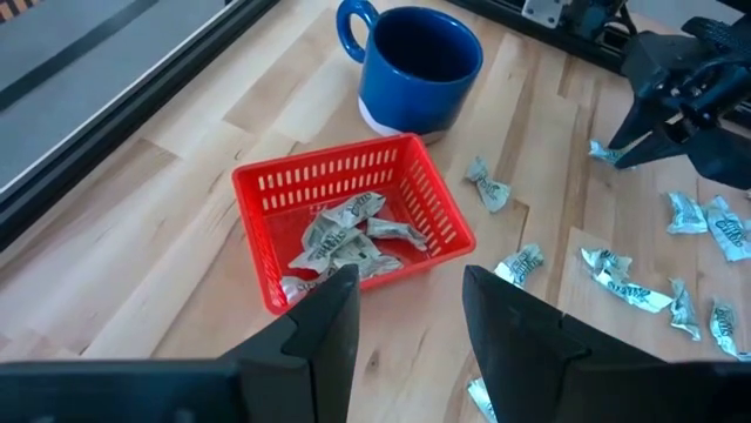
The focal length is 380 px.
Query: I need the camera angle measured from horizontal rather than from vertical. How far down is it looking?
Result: about 59°
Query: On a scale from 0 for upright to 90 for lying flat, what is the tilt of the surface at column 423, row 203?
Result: about 11°
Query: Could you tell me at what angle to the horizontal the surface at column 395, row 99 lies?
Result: about 90°
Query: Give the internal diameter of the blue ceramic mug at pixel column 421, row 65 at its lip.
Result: about 4 inches
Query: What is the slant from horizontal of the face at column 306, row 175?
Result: about 81°
